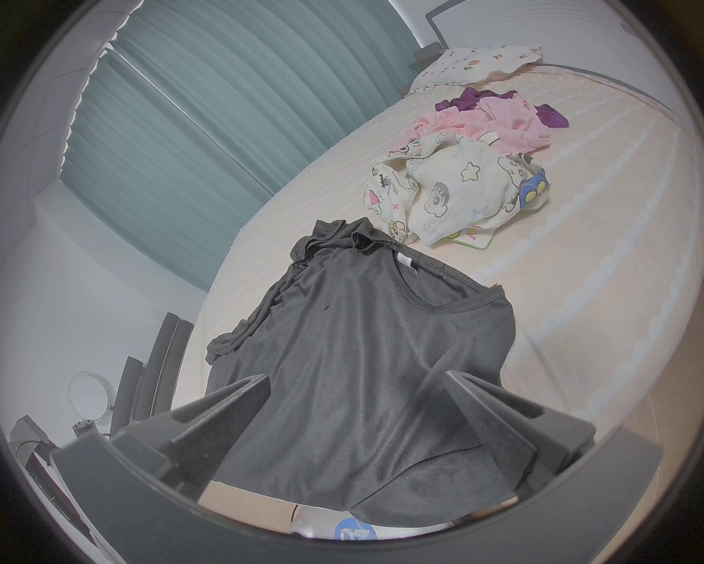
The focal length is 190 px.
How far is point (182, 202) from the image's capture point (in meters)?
1.325

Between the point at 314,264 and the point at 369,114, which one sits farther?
the point at 369,114

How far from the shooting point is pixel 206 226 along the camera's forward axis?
156.0cm

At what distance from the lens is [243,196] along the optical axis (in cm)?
145.2

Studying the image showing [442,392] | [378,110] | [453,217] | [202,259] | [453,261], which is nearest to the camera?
[442,392]

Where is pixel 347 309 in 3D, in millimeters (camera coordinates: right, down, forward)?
(-5, 34, 237)

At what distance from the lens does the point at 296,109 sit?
1053mm

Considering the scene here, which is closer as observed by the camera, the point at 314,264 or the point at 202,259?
the point at 314,264

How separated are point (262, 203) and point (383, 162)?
164.4cm

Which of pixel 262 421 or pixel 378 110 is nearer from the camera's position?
pixel 262 421

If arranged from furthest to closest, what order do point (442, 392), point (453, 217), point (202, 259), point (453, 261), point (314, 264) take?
point (202, 259) → point (314, 264) → point (453, 261) → point (453, 217) → point (442, 392)

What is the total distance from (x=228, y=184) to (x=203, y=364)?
4.983 feet

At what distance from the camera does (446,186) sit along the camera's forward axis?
0.169 meters

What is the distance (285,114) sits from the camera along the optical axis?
1.059 metres

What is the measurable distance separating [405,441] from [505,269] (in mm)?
178

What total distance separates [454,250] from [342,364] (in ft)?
0.591

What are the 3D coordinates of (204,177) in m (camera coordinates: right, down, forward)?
(-1.246, -0.893, 1.234)

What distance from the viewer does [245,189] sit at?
1.407 meters

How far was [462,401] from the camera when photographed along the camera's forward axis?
2.82 inches

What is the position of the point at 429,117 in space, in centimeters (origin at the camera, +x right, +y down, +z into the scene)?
(13.8, -28.9, 25.4)

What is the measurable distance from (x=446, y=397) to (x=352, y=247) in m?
0.244

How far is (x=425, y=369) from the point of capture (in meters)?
0.147

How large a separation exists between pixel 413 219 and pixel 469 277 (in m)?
0.092
